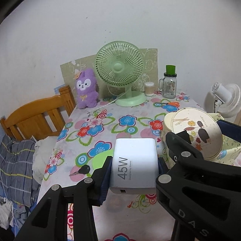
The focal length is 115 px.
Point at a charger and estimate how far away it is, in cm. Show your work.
Pixel: (135, 165)
Endpoints: (111, 165), (158, 166)
Span in the image = √((158 - 111)² + (166 - 165)²) = 47 px
Real span ≈ 4.3 cm
Depth = focal length · real span / span in the image = 115 · 4.3 / 47 = 10.5 cm
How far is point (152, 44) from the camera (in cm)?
52.5
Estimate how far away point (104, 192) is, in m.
0.075
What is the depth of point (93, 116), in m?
0.529
